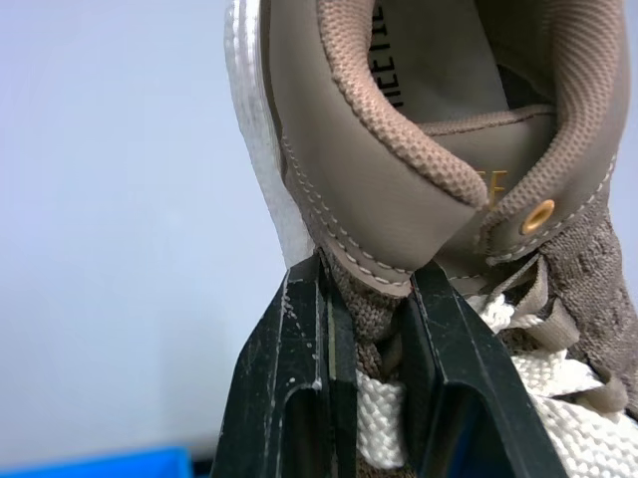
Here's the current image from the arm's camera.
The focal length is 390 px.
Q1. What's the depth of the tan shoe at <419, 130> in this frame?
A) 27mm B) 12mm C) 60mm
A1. C)

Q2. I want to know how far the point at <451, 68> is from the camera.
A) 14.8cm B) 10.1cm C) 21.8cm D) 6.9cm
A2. B)

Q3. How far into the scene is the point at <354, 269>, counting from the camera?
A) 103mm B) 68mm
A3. B)

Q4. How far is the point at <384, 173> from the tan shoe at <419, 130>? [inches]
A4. 0.3in

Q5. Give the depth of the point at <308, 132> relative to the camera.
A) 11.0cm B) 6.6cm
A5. B)

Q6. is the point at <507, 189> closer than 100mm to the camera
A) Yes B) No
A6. A)

